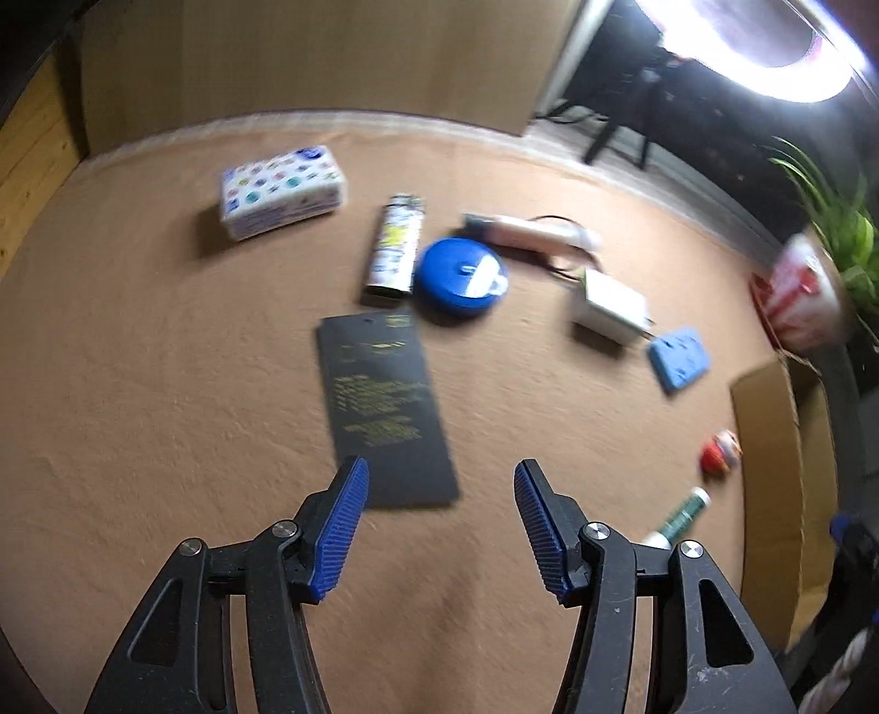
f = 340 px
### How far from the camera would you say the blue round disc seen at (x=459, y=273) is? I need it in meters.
0.18

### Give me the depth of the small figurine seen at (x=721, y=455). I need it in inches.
7

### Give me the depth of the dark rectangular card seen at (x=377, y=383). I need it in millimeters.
159

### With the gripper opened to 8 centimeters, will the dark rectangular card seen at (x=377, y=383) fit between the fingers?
Yes.

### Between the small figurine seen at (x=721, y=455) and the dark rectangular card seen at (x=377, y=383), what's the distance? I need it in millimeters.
242

